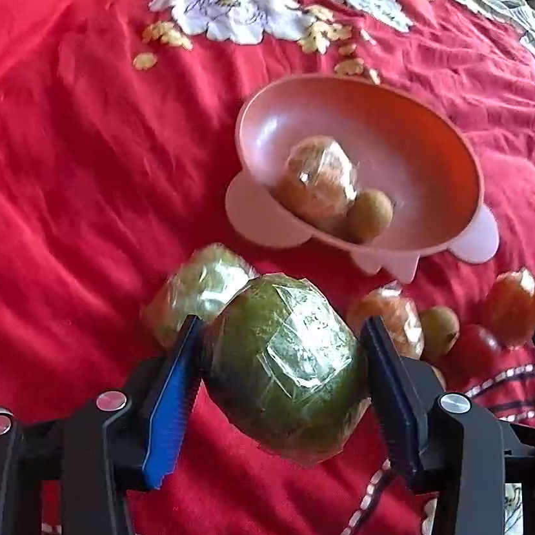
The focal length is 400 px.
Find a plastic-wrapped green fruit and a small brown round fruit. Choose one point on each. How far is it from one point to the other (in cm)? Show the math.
Plastic-wrapped green fruit: pixel (286, 377), depth ≈ 9.0 cm
Small brown round fruit: pixel (369, 217), depth ≈ 20.8 cm
Offset across the image ≈ 6.2 cm
Depth offset = 20.8 - 9.0 = 11.8 cm
Total distance = √(offset across the image² + depth offset²) = √(6.2² + 11.8²) = 13.3 cm
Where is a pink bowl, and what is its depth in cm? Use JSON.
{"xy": [404, 152], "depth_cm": 25.9}
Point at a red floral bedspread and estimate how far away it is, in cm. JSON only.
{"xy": [68, 65], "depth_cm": 23.0}
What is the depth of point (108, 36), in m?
0.256
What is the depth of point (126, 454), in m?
0.064
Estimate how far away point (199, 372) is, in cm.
10.7
